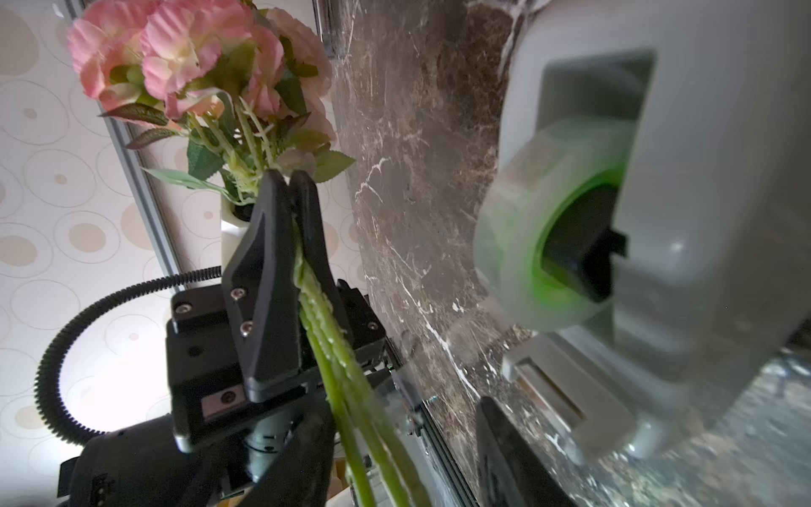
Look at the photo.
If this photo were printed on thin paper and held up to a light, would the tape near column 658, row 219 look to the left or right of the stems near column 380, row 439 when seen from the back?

Left

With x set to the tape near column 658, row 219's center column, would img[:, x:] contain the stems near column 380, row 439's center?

No

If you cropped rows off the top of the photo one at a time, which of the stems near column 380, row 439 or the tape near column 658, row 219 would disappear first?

The tape

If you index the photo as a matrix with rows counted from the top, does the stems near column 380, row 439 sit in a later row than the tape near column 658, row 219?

Yes

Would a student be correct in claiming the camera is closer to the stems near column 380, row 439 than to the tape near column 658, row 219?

No

